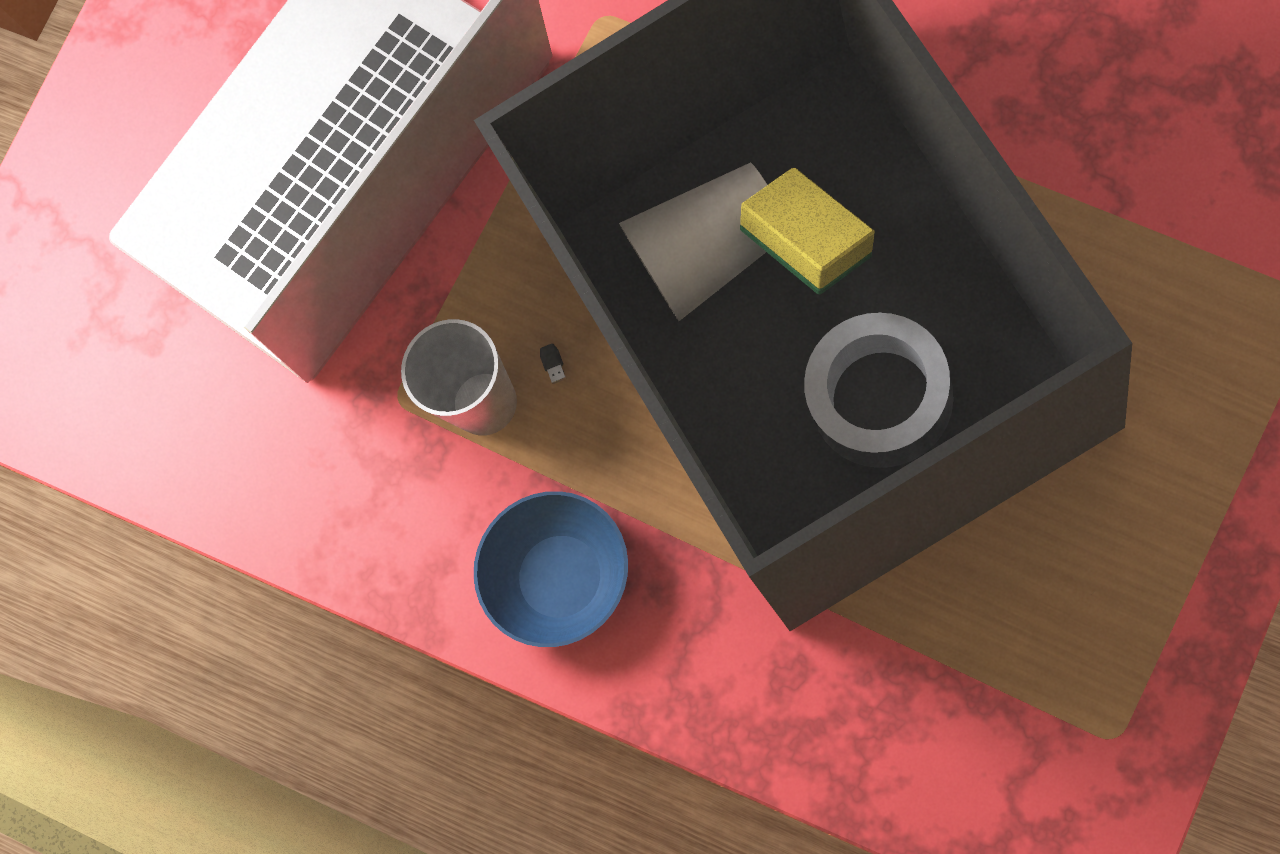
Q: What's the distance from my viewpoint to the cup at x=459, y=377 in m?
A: About 1.74 m from the camera.
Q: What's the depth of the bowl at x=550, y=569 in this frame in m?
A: Roughly 1.70 m.
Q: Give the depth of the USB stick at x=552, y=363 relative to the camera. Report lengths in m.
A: 1.74 m.
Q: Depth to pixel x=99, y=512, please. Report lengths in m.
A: It's about 2.66 m away.
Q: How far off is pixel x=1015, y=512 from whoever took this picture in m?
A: Approximately 1.64 m.
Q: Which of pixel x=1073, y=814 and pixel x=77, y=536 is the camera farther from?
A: Pixel x=77, y=536 is the farther one.
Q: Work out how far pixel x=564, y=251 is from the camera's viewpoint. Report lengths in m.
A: 1.53 m or so.
